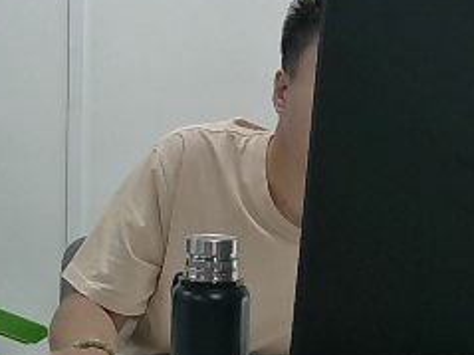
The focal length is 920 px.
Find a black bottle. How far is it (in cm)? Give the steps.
Location: (209, 294)
Edge pixels: (170, 336), (246, 338)
Span in pixels = √((246 - 170)² + (338 - 336)²) = 76 px
Real span ≈ 6.5 cm
Depth = focal length · real span / span in pixels = 920 · 6.5 / 76 = 78.7 cm
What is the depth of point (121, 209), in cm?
129.3
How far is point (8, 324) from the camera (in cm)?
114.5
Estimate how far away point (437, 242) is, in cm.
74.2
